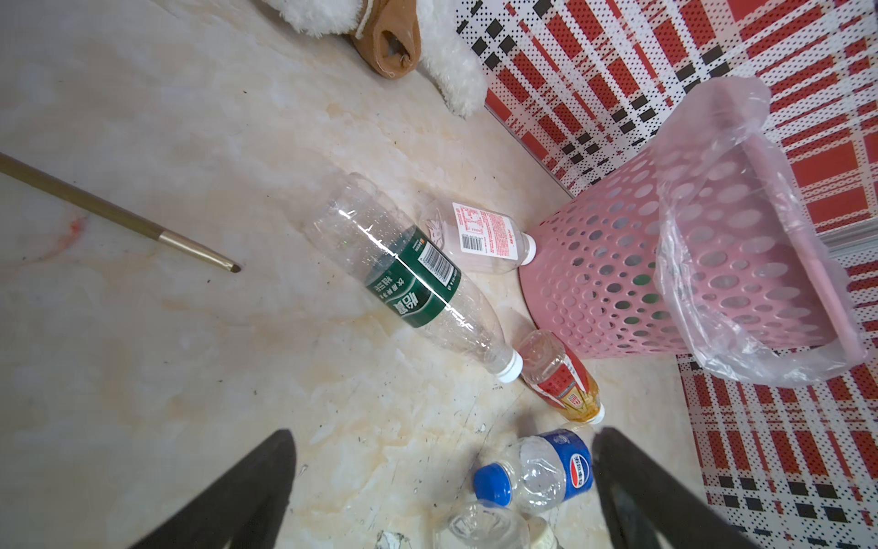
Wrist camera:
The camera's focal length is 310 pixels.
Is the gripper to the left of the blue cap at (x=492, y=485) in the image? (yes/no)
Yes.
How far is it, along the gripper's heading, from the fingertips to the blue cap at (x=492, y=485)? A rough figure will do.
9 centimetres more.
